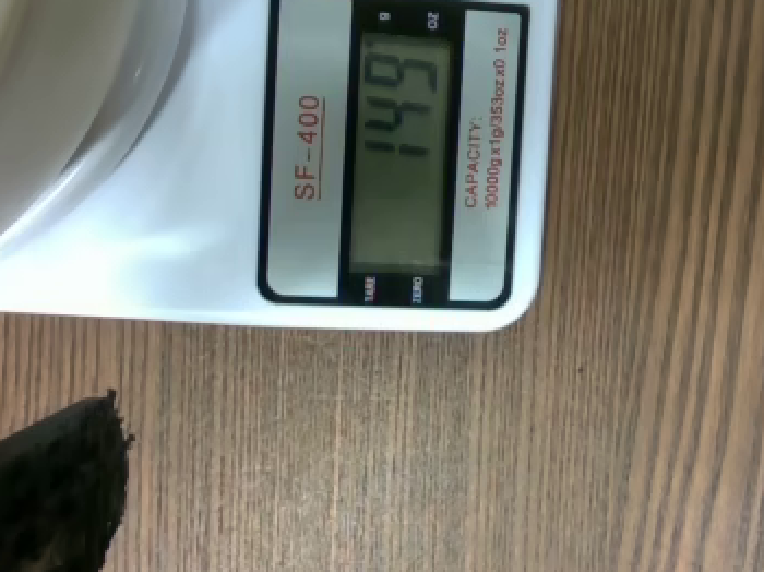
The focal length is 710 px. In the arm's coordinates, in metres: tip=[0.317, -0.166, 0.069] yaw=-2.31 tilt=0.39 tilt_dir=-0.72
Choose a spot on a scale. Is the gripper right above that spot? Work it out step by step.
Scale: at (321, 199)
Spot straight below the gripper: (471, 323)
Offset right in the picture ≈ -0.032 m
Offset up in the picture ≈ 0.028 m
Picture right, in the arm's axes = (cos(yaw), sin(yaw)) = (cos(-2.31), sin(-2.31)) = (-0.674, -0.739)
Picture up, in the arm's axes = (-sin(yaw), cos(yaw)) = (0.739, -0.674)
Move = offset right × picture right + offset up × picture up = -0.032 × (-0.674, -0.739) + 0.028 × (0.739, -0.674) = (0.042, 0.005) m
New position = tip + move = (0.317, -0.166) + (0.042, 0.005) = (0.359, -0.161) m
Distance to move = √(0.042² + 0.005²) = 0.042 m
Lined up (within 0.02 m)? 0.042 ≥ 0.02, so no
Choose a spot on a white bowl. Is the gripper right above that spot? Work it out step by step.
White bowl: at (49, 77)
Spot straight below the gripper: (471, 323)
Offset right in the picture ≈ -0.049 m
Offset up in the picture ≈ 0.048 m
Picture right, in the arm's axes = (cos(yaw), sin(yaw)) = (cos(-2.31), sin(-2.31)) = (-0.674, -0.739)
Picture up, in the arm's axes = (-sin(yaw), cos(yaw)) = (0.739, -0.674)
Move = offset right × picture right + offset up × picture up = -0.049 × (-0.674, -0.739) + 0.048 × (0.739, -0.674) = (0.068, 0.004) m
New position = tip + move = (0.317, -0.166) + (0.068, 0.004) = (0.385, -0.162) m
Distance to move = √(0.068² + 0.004²) = 0.068 m
Lined up (within 0.02 m)? 0.068 ≥ 0.02, so no
